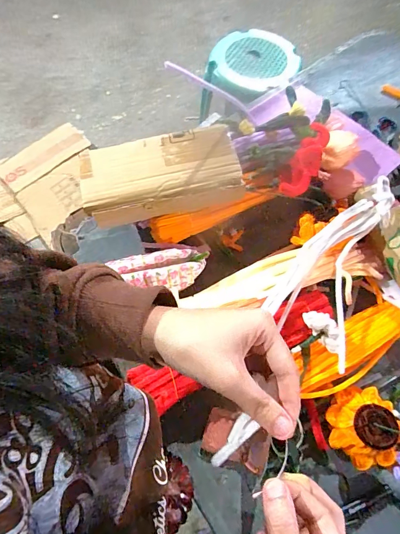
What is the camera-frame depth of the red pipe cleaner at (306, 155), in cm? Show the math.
Opposite edges: (324, 125), (284, 196)
Real size across the view: about 11.3 cm
Size in the image = sqrt((324 - 284)^2 + (196 - 125)^2) = 81 px
Focal length: about 350 px
Depth = focal length * real size / size in the image = 350 * 11.3 / 81 = 48.8 cm
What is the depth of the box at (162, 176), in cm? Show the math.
Opposite edges: (81, 193), (239, 161)
Real size across the view: about 23.4 cm
Size in the image = sqrt((239 - 81)^2 + (193 - 161)^2) = 161 px
Depth = focal length * real size / size in the image = 350 * 23.4 / 161 = 50.9 cm
